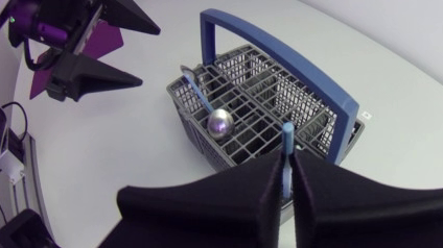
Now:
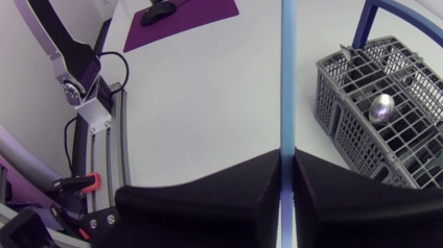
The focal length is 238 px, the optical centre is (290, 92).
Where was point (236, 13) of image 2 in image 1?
[121, 44]
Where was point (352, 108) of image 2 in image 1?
[197, 128]
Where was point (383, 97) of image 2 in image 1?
[220, 111]
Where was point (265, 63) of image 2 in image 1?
[144, 91]
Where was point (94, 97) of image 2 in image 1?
[6, 149]
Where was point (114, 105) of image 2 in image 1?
[25, 154]
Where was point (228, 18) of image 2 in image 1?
[114, 51]
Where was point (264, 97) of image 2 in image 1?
[143, 126]
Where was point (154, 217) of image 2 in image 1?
on the gripper
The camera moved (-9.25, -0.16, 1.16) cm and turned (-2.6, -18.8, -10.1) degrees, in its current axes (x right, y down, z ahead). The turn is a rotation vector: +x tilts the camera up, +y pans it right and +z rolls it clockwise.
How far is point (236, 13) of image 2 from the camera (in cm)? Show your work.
In image 1: (121, 44)
Lens distortion: too large to triangulate
Depth: about 62.3 cm
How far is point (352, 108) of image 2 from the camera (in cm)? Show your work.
In image 1: (197, 128)
Lens distortion: too large to triangulate
Depth: about 25.9 cm
